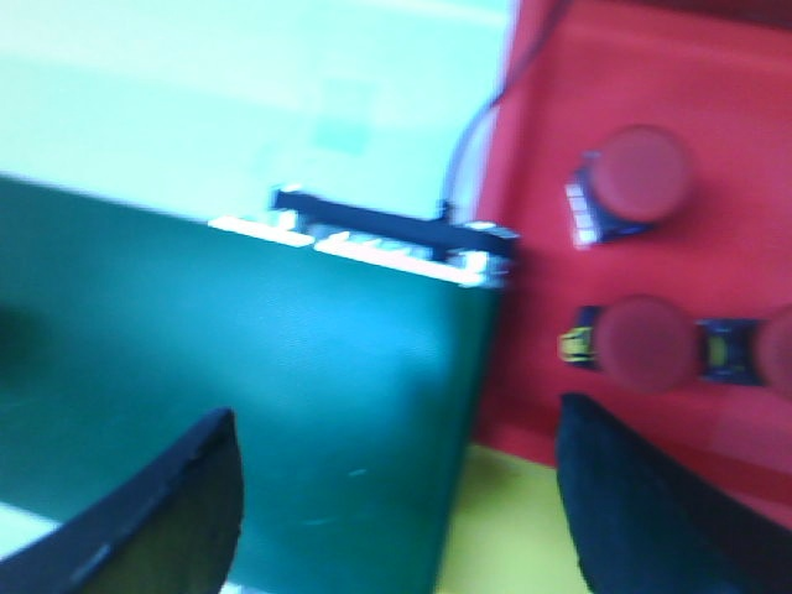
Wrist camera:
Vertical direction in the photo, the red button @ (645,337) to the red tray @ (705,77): up.
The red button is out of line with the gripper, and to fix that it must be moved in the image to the left.
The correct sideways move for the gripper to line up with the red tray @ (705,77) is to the right.
